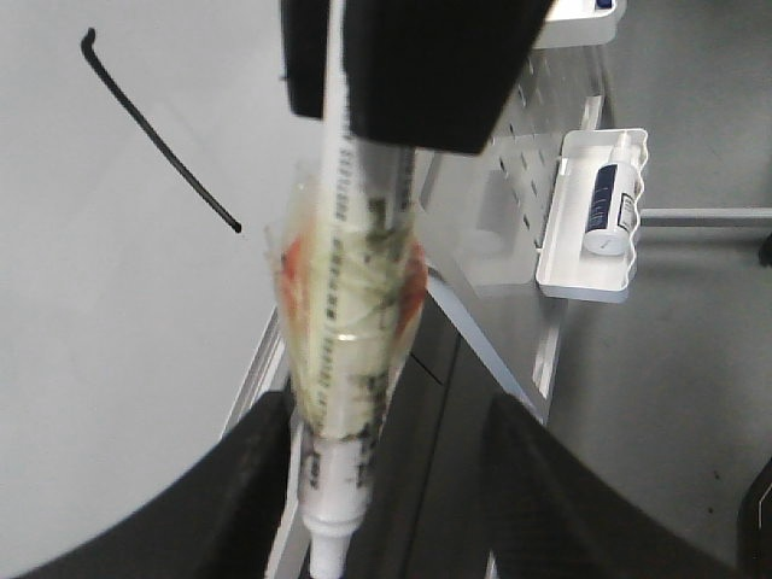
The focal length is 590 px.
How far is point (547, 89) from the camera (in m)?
0.58
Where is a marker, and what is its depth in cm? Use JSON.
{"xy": [349, 362], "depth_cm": 10.2}
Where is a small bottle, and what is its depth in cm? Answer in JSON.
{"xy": [607, 205], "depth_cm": 57.4}
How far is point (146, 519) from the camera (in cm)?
7.1
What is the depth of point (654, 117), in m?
1.18
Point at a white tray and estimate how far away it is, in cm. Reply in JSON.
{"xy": [567, 270], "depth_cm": 57.9}
